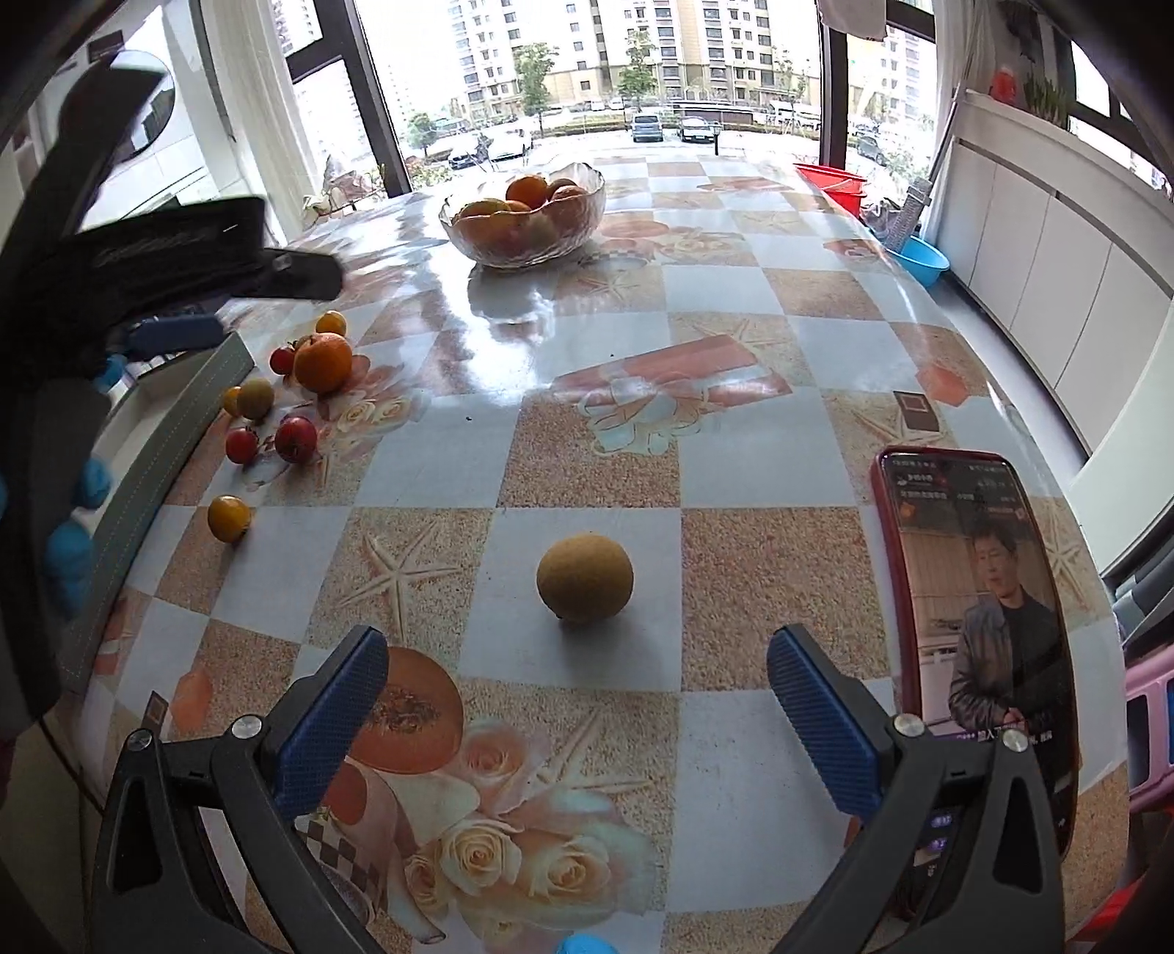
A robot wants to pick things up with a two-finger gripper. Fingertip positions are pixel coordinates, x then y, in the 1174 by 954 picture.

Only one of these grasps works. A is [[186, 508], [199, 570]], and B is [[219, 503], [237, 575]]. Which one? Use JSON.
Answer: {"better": "B", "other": "misses"}

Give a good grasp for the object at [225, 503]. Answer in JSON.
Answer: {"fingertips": [[204, 531], [271, 521]]}

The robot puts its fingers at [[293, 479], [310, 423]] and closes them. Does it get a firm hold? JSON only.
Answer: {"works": true}

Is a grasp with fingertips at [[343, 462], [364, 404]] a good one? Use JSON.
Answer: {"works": false, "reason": "misses"}

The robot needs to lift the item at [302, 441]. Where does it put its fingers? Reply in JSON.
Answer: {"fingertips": [[274, 456], [333, 445]]}

